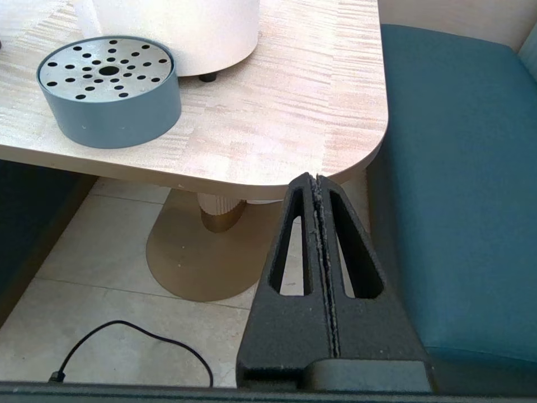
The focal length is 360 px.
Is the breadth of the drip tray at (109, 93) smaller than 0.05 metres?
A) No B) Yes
A)
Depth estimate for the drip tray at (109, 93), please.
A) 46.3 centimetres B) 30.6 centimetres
B)
